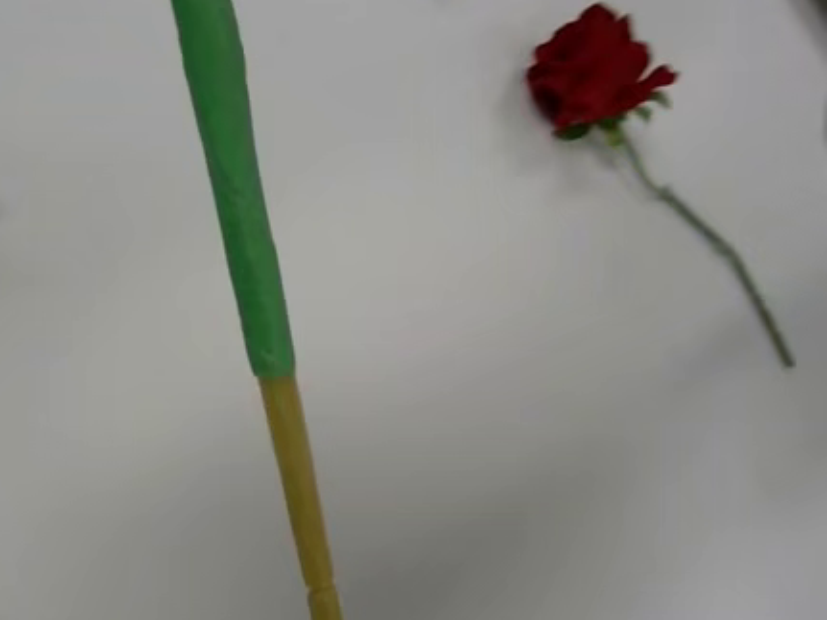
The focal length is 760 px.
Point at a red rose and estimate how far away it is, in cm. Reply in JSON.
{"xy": [597, 66], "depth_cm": 47.4}
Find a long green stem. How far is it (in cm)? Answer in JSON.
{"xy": [624, 143], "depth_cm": 54.9}
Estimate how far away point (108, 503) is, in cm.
34.8
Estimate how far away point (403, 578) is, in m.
0.398
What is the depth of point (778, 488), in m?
0.531
